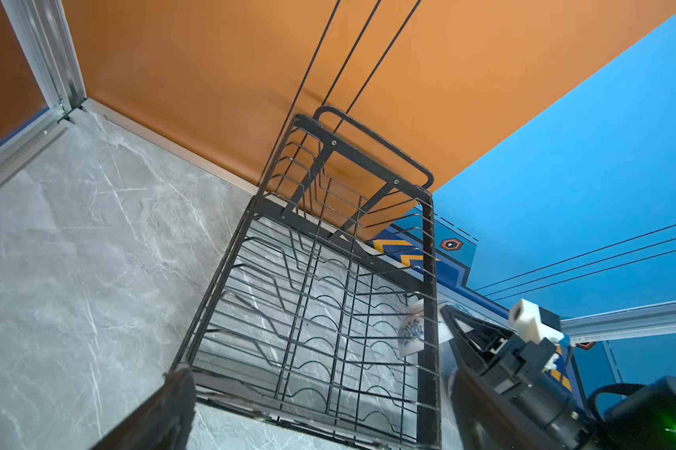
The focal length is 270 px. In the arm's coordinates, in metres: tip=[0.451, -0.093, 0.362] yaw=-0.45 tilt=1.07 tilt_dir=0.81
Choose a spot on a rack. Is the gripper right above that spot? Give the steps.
Rack: pixel (265, 339)
Spot straight below the gripper: (199, 395)
Gap right in the image ≈ 0.083 m
Gap up in the image ≈ 0.071 m
Image right, in the arm's axes = (cos(yaw), sin(yaw)) = (cos(-0.45), sin(-0.45)) = (0.900, -0.435)
Image up, in the arm's axes = (-sin(yaw), cos(yaw)) = (0.435, 0.900)
Move = gap right × image right + gap up × image up = 0.083 × (0.900, -0.435) + 0.071 × (0.435, 0.900) = (0.106, 0.028) m
Target = tip + move = (0.451, -0.093) + (0.106, 0.028) = (0.557, -0.065) m
Distance to move = √(0.106² + 0.028²) = 0.110 m
Lined up (within 0.02 m)? 0.110 ≥ 0.02, so no
